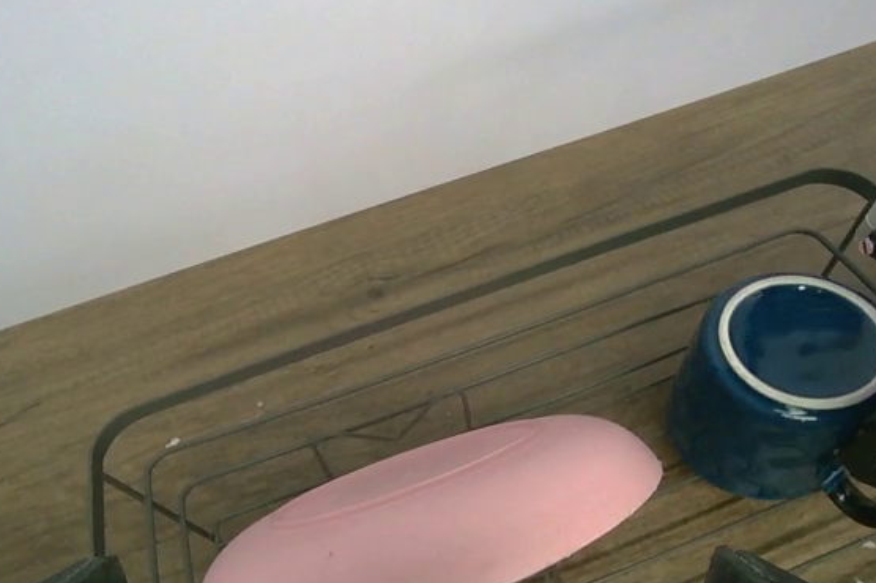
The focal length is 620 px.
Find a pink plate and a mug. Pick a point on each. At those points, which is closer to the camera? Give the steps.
Pink plate: at (434, 527), depth ≈ 18.4 cm
Mug: at (794, 360), depth ≈ 27.0 cm
Comparison: 18.4 < 27.0
Closer to the camera: pink plate
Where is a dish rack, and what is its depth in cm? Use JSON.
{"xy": [602, 353], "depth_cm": 40.6}
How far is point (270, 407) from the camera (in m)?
0.423
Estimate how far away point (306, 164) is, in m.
0.470
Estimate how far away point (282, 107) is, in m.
0.428
